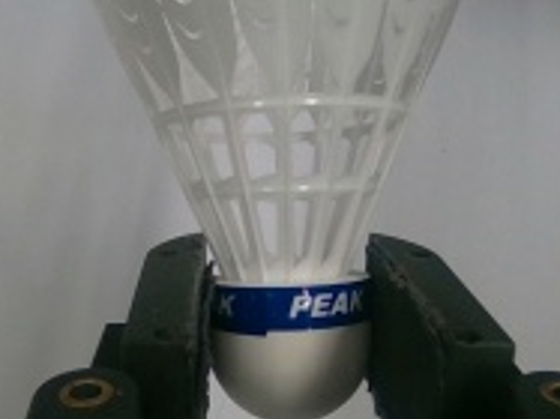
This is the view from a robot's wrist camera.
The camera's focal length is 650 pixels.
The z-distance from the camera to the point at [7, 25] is 9.2 inches.
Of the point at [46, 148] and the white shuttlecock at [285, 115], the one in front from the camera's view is the white shuttlecock at [285, 115].
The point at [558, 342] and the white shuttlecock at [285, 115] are 7.0 inches apart.
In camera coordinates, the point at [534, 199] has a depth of 9.3 inches.
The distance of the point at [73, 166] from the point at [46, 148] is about 0.5 inches.
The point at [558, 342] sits 8.7 inches from the camera.
